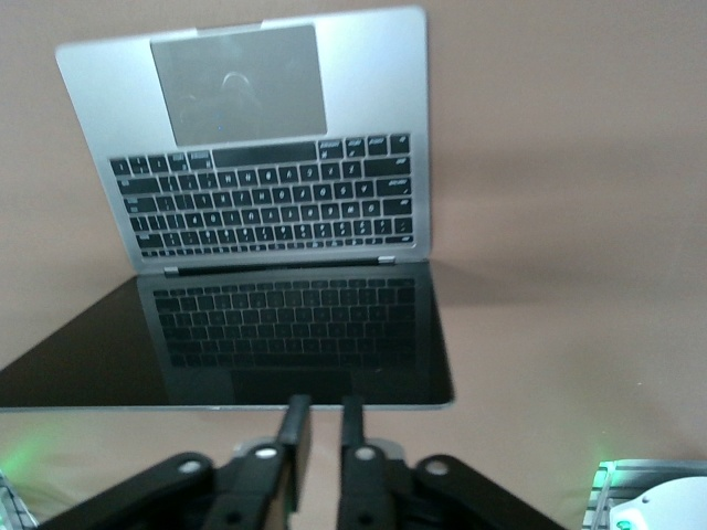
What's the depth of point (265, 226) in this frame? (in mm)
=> 407
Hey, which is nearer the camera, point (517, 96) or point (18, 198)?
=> point (517, 96)
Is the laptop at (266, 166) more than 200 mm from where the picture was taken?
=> yes
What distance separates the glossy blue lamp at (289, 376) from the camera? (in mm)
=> glossy blue lamp not found
